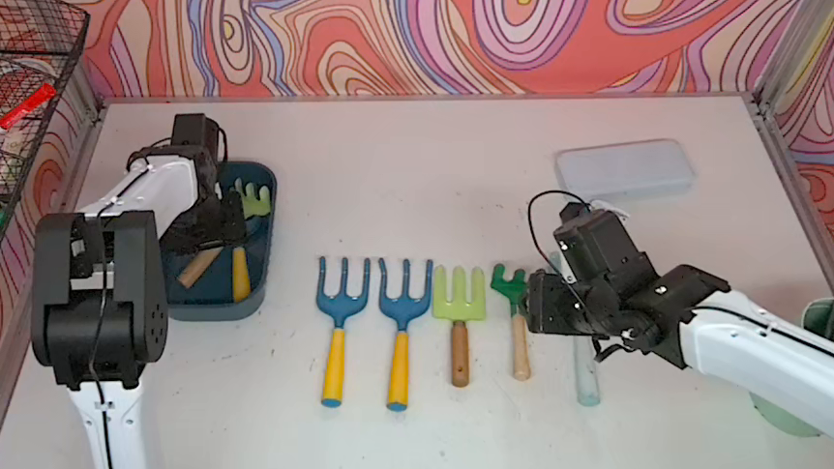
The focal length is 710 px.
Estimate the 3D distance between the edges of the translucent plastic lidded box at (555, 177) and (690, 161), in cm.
22.0
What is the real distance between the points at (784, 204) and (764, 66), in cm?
26.7
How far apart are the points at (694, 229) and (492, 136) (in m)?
0.369
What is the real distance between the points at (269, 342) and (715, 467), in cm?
57.3
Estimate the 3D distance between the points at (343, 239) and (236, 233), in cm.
17.5
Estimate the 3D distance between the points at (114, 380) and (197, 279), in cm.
42.5
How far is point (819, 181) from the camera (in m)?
1.134
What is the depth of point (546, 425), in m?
0.882
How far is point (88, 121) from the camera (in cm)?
126.0
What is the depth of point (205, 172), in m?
0.811
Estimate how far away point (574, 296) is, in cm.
75.2
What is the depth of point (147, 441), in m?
0.625
